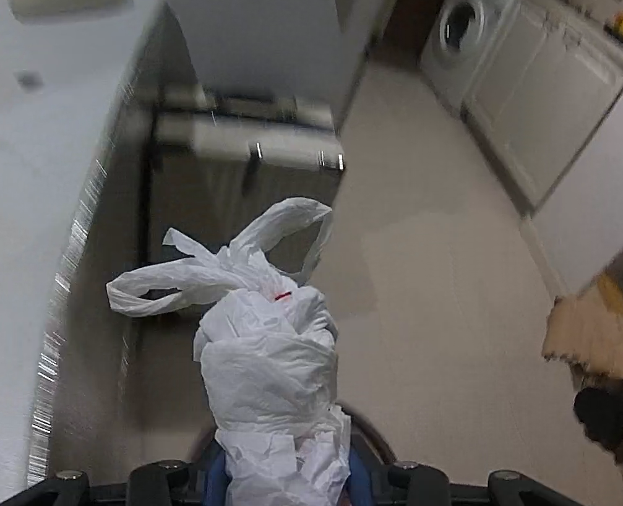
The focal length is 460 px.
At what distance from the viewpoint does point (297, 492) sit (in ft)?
0.359

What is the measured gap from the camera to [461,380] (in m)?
1.230

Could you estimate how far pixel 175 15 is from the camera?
757mm

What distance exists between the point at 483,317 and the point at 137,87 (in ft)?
4.158

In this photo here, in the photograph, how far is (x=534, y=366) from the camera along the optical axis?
1.347 metres

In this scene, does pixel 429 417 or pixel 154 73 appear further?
pixel 429 417

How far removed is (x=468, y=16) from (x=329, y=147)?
2.045 meters

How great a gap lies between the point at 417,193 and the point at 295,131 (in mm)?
1053

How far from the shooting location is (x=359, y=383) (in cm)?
113.2

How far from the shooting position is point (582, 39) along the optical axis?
1.510 metres

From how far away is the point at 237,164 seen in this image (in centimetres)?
76.3

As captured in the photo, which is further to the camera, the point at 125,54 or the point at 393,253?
the point at 393,253

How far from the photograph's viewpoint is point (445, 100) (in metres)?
2.514

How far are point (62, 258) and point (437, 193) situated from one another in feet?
5.652

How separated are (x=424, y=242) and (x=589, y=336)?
4.676ft

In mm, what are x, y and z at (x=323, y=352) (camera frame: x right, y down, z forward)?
(4, 30, 136)

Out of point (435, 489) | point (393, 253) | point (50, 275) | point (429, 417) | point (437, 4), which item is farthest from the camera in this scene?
point (437, 4)

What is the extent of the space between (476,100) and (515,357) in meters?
1.481

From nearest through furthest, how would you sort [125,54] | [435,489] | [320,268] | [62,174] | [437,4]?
[435,489] < [62,174] < [125,54] < [320,268] < [437,4]

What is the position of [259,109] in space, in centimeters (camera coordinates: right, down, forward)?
(-9.5, -27.7, 85.3)

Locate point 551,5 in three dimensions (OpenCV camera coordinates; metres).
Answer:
(1.070, -1.171, 1.665)

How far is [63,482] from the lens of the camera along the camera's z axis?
8.1cm
